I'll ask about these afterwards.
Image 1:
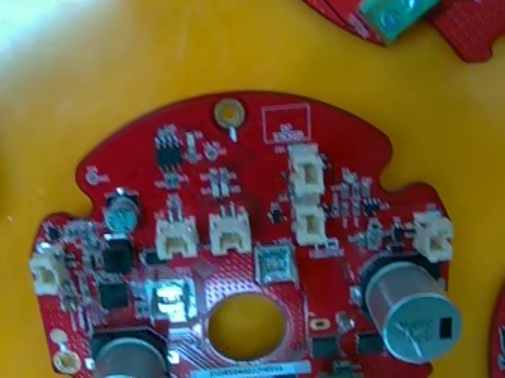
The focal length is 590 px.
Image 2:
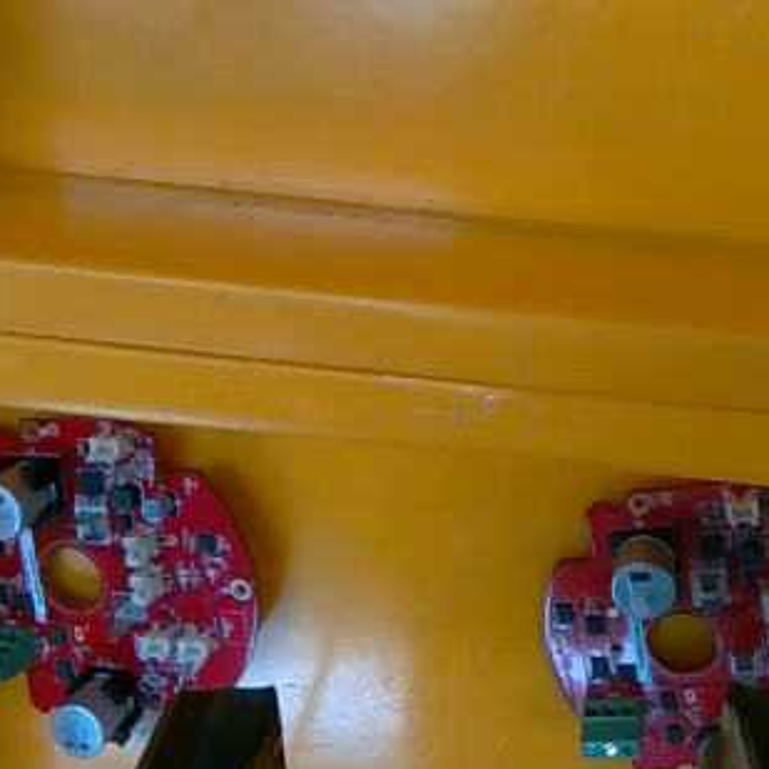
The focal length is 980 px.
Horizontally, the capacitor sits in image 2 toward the right.
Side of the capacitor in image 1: right.
